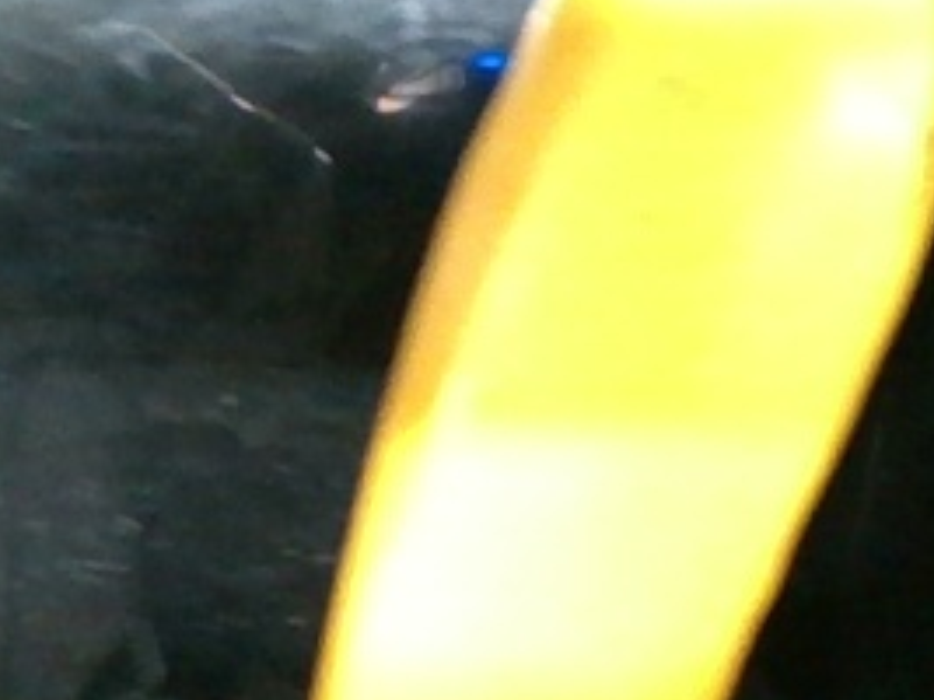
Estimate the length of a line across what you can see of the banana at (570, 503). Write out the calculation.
Physical span ≈ 3.3 cm
Endpoints: (372, 446), (785, 566)
Span in the image = sqrt((785 - 372)^2 + (566 - 446)^2) = 430 px
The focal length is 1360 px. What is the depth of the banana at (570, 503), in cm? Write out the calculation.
Depth = focal length * physical span / span in the image = 1360 * 3.3 / 430 = 10.4 cm
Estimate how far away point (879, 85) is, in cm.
9.1
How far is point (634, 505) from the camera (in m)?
0.100
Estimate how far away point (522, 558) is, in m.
0.101
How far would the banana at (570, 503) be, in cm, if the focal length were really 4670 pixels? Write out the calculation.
Depth = focal length * physical span / span in the image = 4670 * 3.3 / 430 = 35.8 cm
